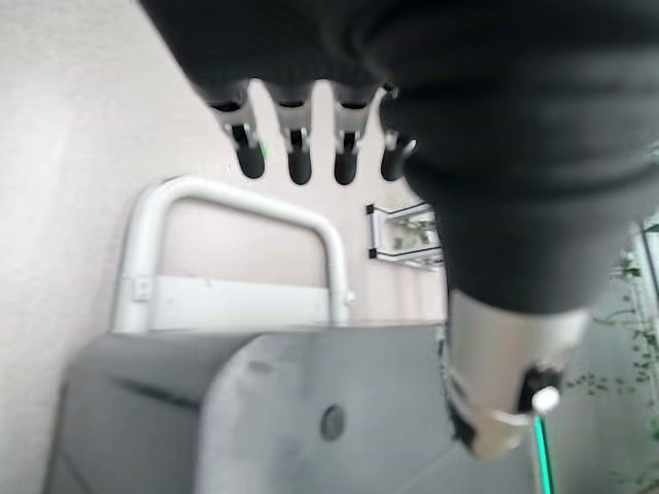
The point at (209, 172) or the point at (215, 18), farther from camera?
Answer: The point at (209, 172).
Give me the depth of the point at (180, 165).
Answer: Approximately 67.0 centimetres.
In this photo, does the point at (248, 171) lie less than 10 centimetres from the point the shot was taken from? Yes or no?
Answer: No.
Which of the point at (247, 337) and the point at (356, 355) is the camera farther from?
Answer: The point at (356, 355).
Can you estimate how far the point at (209, 172) is from the point at (356, 355)?
Answer: Approximately 61.6 centimetres.
Distance of the point at (603, 287) from the lens?
Answer: Approximately 7.0 centimetres.
